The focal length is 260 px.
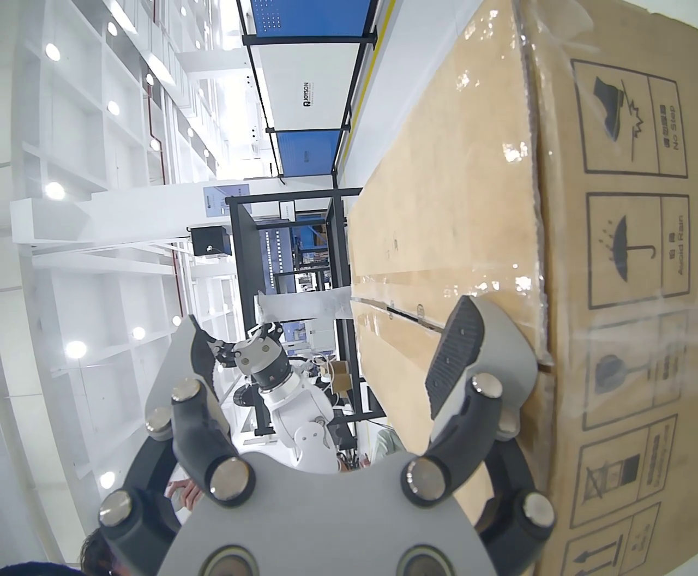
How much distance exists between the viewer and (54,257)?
8.508 feet

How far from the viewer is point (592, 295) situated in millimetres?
70

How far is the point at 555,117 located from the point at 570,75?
0.045 feet

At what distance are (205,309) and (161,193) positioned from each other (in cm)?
255.3

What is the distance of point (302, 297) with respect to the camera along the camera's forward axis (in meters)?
0.431

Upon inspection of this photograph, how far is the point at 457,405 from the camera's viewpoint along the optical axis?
0.074 metres

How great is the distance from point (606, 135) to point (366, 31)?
2.581m

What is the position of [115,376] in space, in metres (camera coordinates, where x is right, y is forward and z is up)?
(-3.037, 3.375, -1.139)

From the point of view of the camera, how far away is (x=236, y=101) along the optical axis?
15.970 ft

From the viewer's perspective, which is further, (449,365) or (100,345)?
(100,345)

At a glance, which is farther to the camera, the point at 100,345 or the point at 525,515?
the point at 100,345

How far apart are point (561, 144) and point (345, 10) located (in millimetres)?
2491

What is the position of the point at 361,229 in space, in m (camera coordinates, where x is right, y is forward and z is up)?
(0.018, 0.277, 0.061)

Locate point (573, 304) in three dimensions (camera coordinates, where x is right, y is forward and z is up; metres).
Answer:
(0.064, 0.071, -0.004)

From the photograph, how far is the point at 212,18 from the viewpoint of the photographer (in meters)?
4.382

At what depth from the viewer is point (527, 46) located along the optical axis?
2.54 inches

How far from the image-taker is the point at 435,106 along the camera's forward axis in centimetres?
11.3

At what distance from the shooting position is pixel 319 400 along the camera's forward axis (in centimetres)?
45.6

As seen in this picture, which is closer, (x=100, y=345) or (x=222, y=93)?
(x=100, y=345)

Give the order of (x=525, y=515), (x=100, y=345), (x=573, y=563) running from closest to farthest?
(x=525, y=515) → (x=573, y=563) → (x=100, y=345)

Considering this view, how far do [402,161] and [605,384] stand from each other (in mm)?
135

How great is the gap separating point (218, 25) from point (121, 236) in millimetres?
4383

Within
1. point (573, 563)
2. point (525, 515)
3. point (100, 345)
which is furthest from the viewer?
point (100, 345)
